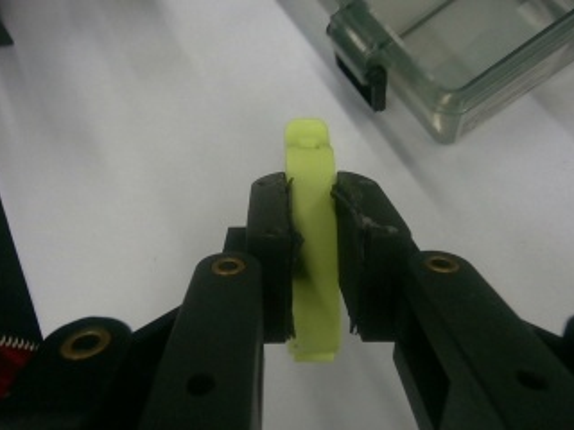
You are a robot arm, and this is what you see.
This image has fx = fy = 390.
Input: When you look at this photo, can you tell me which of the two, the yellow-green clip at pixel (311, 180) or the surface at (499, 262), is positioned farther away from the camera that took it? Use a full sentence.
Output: Of the two, the yellow-green clip at pixel (311, 180) and the surface at (499, 262), the farther is the surface at (499, 262).
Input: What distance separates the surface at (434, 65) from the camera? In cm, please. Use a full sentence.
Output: The camera is separated from the surface at (434, 65) by 14.5 cm.
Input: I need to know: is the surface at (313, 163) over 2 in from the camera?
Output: Yes
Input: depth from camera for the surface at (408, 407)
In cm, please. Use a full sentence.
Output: Along the camera's viewing axis, the surface at (408, 407) is 12.3 cm out.
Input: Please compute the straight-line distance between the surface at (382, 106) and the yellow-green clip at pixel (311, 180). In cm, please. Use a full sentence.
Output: Measured in 3D, the distance from the surface at (382, 106) to the yellow-green clip at pixel (311, 180) is 6.3 cm.
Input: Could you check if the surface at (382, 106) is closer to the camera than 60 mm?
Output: No
